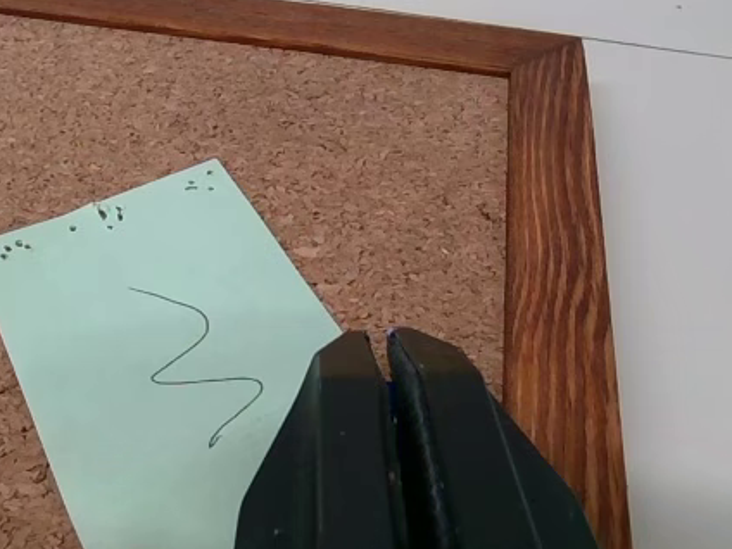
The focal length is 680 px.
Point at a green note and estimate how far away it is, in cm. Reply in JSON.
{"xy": [159, 325], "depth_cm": 11.8}
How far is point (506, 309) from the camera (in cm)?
12.2
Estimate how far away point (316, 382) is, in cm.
8.2
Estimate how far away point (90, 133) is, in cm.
14.8
